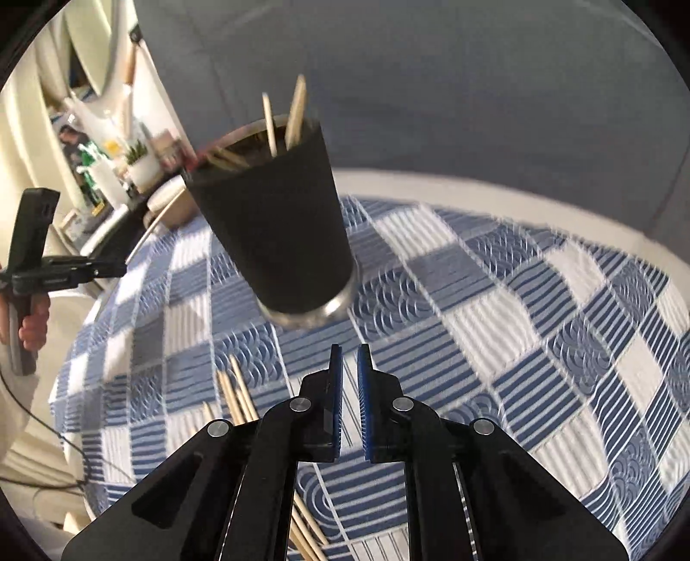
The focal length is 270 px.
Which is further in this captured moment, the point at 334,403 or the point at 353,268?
the point at 353,268

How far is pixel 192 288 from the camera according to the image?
1.037 ft

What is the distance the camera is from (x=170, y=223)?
0.413 meters

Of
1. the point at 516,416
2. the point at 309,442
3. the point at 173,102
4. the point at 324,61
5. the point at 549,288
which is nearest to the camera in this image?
the point at 309,442

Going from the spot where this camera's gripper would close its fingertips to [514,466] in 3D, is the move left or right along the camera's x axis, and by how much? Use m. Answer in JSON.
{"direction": "right", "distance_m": 0.046}

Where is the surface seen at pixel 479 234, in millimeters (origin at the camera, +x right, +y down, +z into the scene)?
(158, -62, 280)

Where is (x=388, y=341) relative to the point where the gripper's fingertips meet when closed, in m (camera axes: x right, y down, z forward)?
(0.037, 0.010, 0.096)

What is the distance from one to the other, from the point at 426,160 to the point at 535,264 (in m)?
0.209

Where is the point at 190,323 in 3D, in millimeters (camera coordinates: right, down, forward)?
(-185, 43, 280)

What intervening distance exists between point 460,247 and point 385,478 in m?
0.240

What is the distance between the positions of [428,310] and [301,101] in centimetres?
20.8

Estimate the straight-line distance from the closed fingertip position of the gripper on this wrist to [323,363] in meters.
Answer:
0.100

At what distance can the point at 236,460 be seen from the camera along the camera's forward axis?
6.4cm

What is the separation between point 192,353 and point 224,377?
0.058m

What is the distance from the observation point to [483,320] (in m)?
0.216

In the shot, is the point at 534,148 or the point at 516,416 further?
the point at 534,148

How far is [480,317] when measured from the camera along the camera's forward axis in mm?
219

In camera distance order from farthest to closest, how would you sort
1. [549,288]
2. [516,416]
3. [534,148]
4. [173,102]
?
1. [173,102]
2. [534,148]
3. [549,288]
4. [516,416]

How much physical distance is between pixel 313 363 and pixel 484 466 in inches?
7.33

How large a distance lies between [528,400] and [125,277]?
2.025 ft

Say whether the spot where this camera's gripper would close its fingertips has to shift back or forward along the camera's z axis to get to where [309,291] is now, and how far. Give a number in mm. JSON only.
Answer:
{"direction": "forward", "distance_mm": 96}

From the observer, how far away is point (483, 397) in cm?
17.6

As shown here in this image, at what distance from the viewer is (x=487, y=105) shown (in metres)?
0.231

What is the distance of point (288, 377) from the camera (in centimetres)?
22.1

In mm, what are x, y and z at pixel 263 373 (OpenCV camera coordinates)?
(-74, 79, 226)

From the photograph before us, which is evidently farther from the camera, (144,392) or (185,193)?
(185,193)

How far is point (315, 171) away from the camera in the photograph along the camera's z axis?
0.528ft
